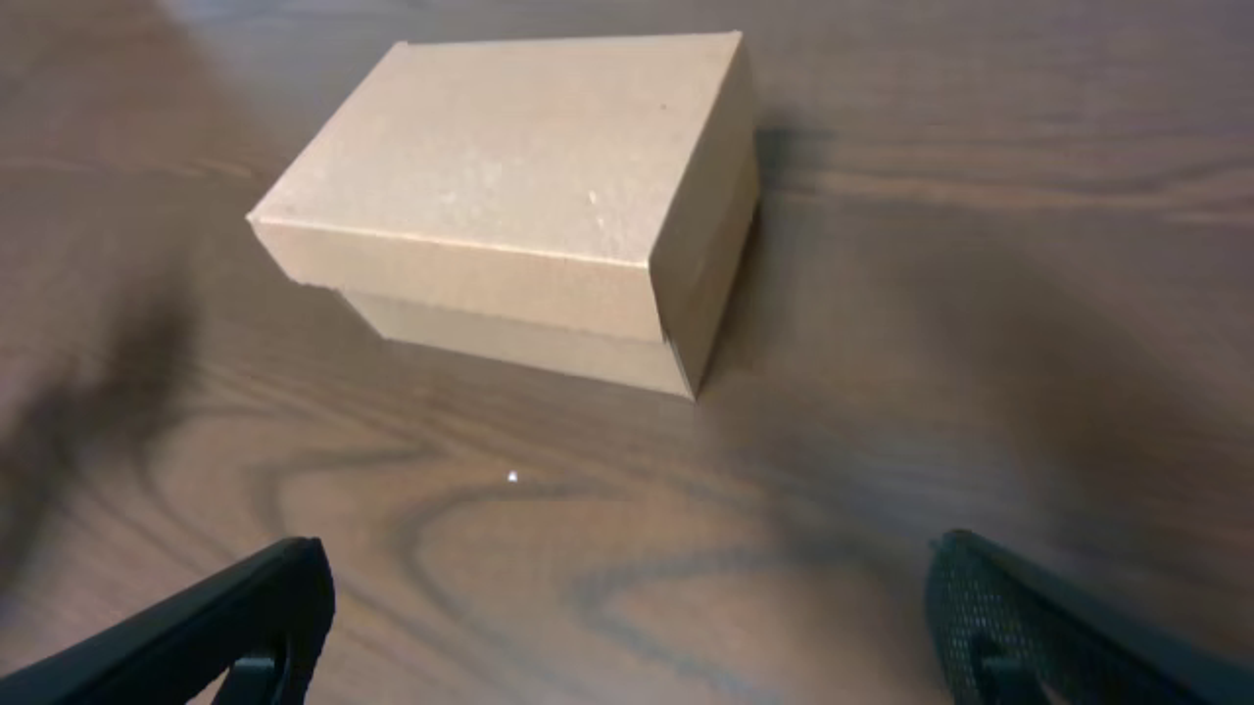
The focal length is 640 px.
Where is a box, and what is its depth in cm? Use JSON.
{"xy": [516, 196], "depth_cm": 24.6}
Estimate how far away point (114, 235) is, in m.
0.509
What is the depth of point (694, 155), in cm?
23.8
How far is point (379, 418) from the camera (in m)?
0.340
